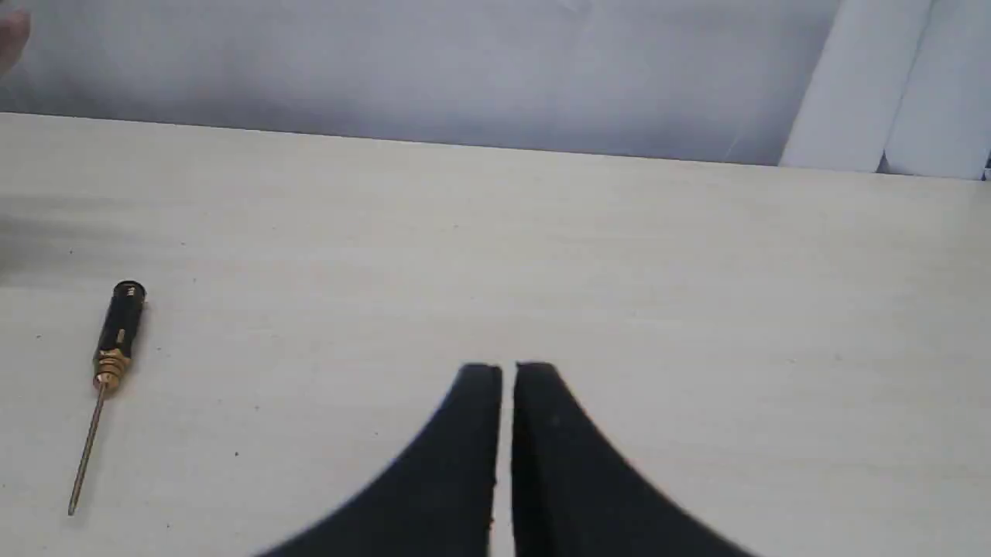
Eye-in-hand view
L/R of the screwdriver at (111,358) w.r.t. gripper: Left.
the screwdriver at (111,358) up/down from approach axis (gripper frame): Down by 11.6 cm.
